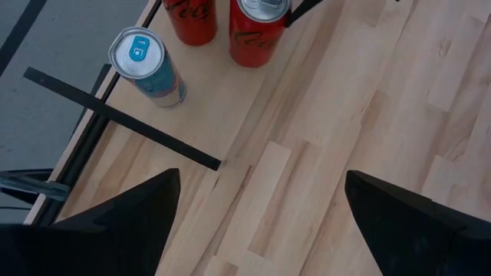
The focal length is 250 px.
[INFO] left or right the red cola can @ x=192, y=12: left
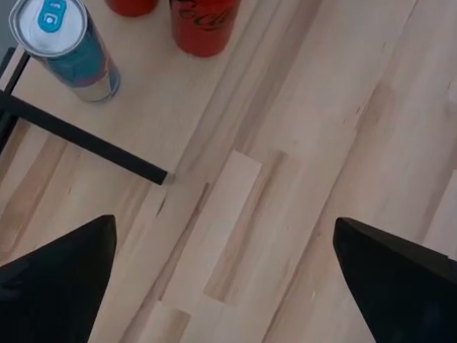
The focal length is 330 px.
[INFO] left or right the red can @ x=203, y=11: left
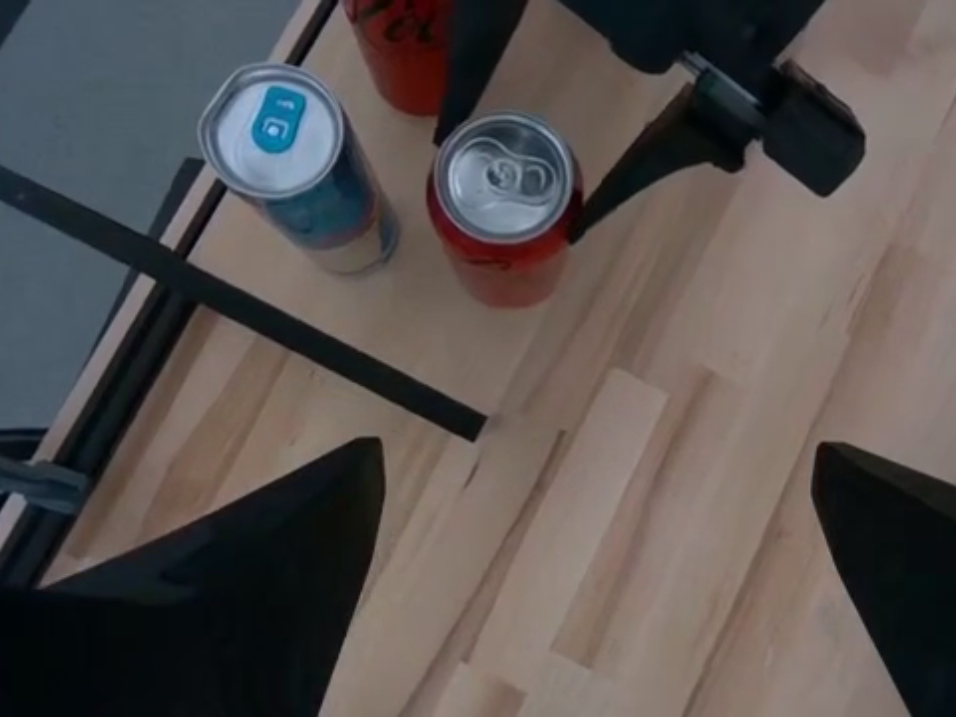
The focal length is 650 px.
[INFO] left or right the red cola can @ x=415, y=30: left
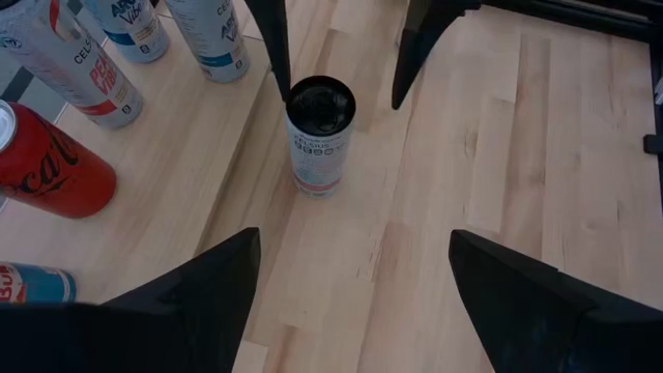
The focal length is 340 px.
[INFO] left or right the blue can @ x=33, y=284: left
